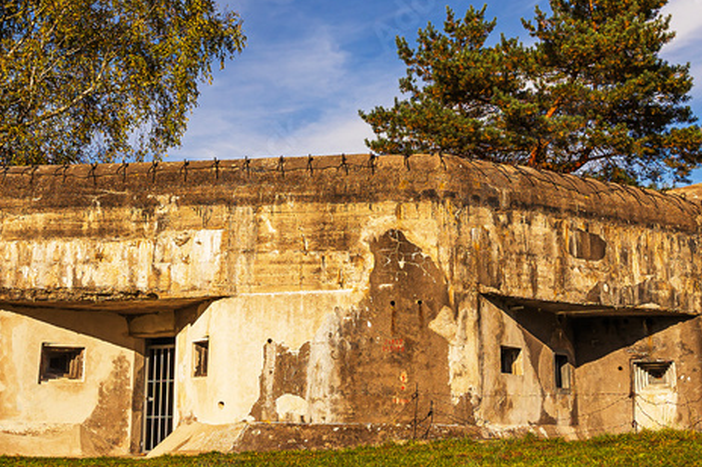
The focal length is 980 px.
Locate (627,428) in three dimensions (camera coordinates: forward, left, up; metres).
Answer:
(15.07, -4.24, -2.99)

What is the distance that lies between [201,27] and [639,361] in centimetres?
1138

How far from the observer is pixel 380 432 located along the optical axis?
40.8 feet

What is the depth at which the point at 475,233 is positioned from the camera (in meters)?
13.2

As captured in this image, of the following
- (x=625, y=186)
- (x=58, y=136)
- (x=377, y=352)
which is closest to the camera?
(x=377, y=352)

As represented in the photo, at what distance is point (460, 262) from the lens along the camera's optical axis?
13017mm

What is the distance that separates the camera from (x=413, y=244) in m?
13.0

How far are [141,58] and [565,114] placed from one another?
30.9 feet

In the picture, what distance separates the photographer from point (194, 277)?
13367 millimetres

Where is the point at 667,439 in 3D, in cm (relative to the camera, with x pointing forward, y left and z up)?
(1318, -426, -276)

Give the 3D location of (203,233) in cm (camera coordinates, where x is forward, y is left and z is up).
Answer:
(1343, 202, 0)

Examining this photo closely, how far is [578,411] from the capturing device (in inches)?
589

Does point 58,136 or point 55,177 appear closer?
point 55,177

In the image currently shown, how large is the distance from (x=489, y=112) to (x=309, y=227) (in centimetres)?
1044

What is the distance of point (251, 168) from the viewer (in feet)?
44.6

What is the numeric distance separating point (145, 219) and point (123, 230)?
0.36m

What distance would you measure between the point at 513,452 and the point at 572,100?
1229 centimetres

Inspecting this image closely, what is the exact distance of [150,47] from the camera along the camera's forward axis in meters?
20.7

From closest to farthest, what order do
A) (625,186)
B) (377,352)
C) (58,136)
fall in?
(377,352) < (625,186) < (58,136)

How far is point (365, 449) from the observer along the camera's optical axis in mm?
11994

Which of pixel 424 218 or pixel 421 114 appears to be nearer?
pixel 424 218

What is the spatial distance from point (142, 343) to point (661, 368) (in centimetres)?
801
